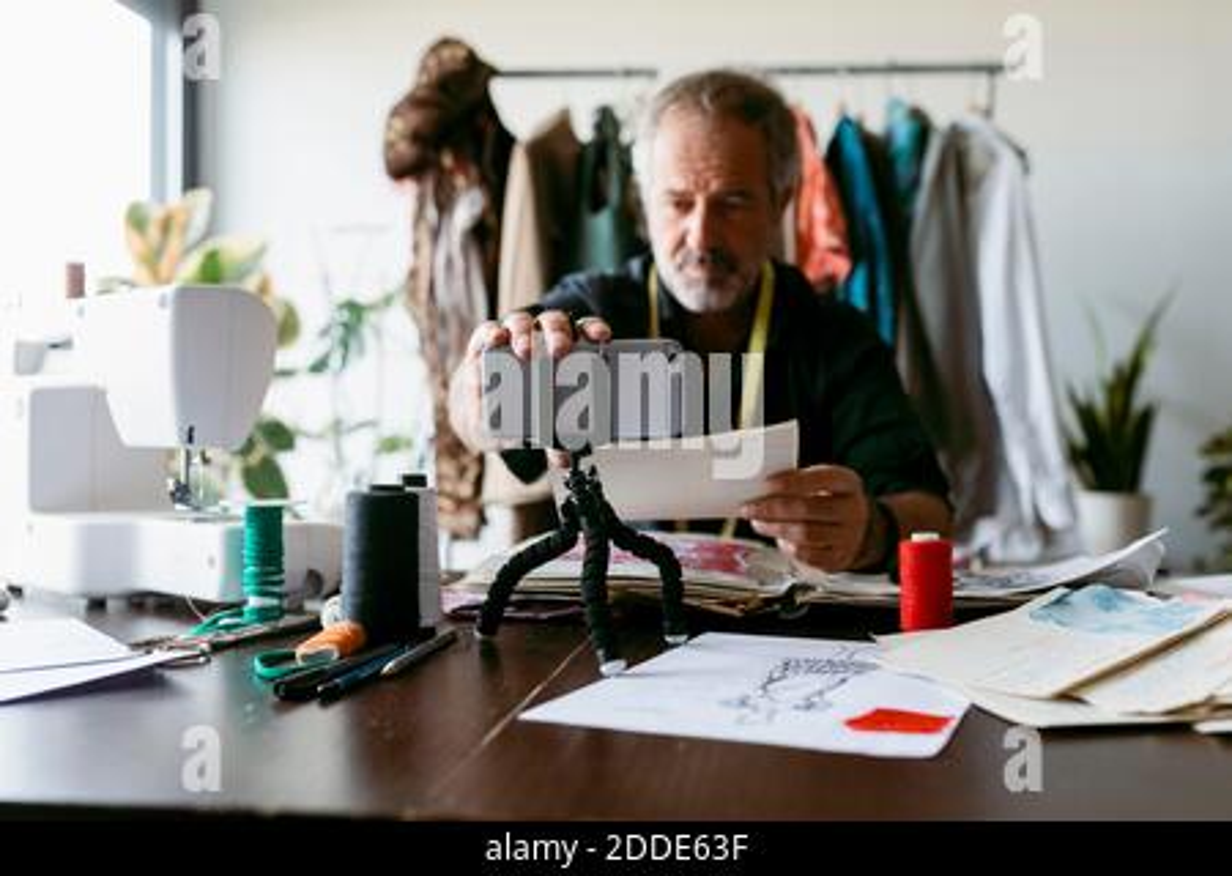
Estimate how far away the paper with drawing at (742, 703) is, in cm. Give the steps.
Edge pixels: (525, 711), (940, 751)
True size ≈ 25.9 cm
Apparent size = √((940 − 525)² + (751 − 711)²) = 417 px
Focal length ≈ 1210 px
Depth = focal length × true size ÷ apparent size = 1210 × 25.9 ÷ 417 = 75.2 cm
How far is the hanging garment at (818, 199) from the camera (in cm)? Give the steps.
Edge pixels: (806, 113), (812, 283)
True size ≈ 32.0 cm
Apparent size = √((812 − 806)² + (283 − 113)²) = 170 px
Depth = focal length × true size ÷ apparent size = 1210 × 32.0 ÷ 170 = 227.8 cm
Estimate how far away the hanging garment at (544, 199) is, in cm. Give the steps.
Edge pixels: (547, 119), (534, 303)
True size ≈ 35.6 cm
Apparent size = √((547 − 534)² + (303 − 119)²) = 184 px
Depth = focal length × true size ÷ apparent size = 1210 × 35.6 ÷ 184 = 234.1 cm
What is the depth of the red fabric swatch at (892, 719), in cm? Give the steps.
Edge pixels: (847, 719), (951, 723)
True size ≈ 6.1 cm
Apparent size = √((951 − 847)² + (723 − 719)²) = 104 px
Depth = focal length × true size ÷ apparent size = 1210 × 6.1 ÷ 104 = 71.0 cm
